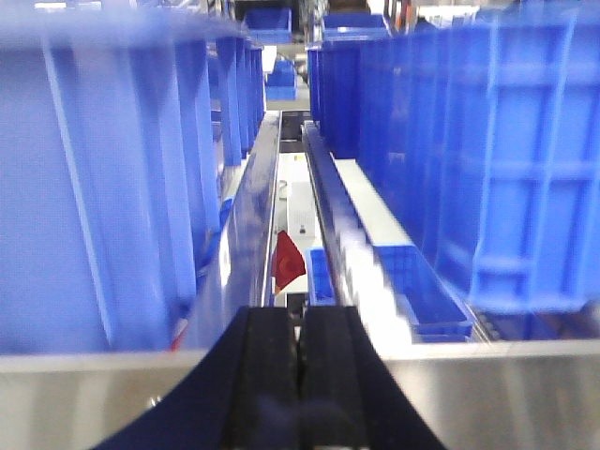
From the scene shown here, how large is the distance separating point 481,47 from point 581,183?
95 millimetres

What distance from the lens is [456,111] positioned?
0.879 ft

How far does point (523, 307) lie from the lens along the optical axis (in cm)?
27.7

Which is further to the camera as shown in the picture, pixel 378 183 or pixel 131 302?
pixel 378 183

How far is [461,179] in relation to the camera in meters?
0.271

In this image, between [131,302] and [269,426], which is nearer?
[269,426]

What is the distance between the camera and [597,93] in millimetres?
237

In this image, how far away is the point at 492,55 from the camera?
0.743 feet

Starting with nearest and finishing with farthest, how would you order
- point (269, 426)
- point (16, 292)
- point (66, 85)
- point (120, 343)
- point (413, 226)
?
point (269, 426)
point (66, 85)
point (16, 292)
point (120, 343)
point (413, 226)

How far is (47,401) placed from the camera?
7.60 inches

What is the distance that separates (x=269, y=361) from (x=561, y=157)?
0.224 meters

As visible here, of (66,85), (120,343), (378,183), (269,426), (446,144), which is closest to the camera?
(269,426)

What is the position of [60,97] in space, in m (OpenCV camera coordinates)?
(-0.091, -0.042, 0.187)

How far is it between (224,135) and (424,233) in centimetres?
29.6

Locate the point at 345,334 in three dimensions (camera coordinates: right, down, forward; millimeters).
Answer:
(12, 27, 97)

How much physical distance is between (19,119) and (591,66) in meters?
0.262

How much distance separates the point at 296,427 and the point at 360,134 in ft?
1.856

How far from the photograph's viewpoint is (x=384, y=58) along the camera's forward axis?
1.466 feet

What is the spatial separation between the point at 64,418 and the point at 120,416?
0.075 feet

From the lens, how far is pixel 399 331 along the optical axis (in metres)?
0.258

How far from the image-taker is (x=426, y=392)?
0.210 meters

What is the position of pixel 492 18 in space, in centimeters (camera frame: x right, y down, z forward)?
(9.9, -9.0, 22.7)

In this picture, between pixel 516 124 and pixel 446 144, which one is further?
pixel 446 144
